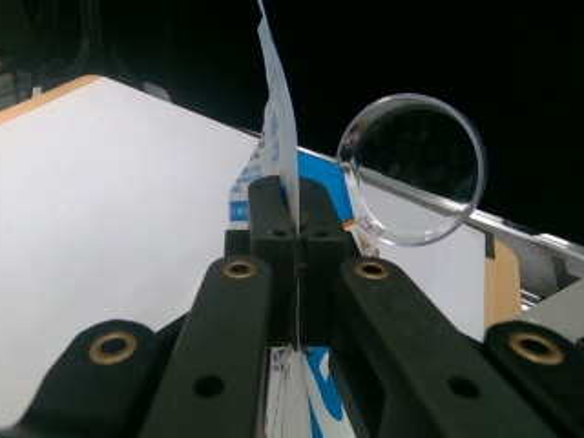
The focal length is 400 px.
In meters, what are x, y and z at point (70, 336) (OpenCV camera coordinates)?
(-0.146, 0.078, 0.247)

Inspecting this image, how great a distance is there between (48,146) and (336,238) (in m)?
0.392

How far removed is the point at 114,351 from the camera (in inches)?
2.32

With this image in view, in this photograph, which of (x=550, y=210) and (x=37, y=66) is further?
(x=37, y=66)

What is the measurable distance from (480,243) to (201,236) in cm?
29.1

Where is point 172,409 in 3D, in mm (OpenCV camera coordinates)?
(-14, 23, 46)

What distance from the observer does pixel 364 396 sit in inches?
2.85

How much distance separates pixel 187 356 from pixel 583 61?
46.50 inches

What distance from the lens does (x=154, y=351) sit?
5.8 cm

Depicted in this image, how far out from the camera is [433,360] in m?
0.057

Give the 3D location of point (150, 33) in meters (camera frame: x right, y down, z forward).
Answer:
(-0.492, -0.644, 1.324)

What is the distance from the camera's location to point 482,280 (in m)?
0.392

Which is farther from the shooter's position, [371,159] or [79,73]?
[79,73]

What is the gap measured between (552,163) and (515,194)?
0.125m

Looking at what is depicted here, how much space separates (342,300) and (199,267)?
255 mm

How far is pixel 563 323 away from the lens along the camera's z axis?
14.9 centimetres

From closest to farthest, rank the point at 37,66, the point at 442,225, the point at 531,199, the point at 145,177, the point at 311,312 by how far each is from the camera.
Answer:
1. the point at 311,312
2. the point at 442,225
3. the point at 145,177
4. the point at 531,199
5. the point at 37,66

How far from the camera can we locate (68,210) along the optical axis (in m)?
0.323

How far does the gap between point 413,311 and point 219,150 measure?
0.398m

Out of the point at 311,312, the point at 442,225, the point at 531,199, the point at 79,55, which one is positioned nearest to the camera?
the point at 311,312

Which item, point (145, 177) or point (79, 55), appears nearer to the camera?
point (145, 177)

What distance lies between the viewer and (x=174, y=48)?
132.7 centimetres

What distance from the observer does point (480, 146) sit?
18.8 centimetres
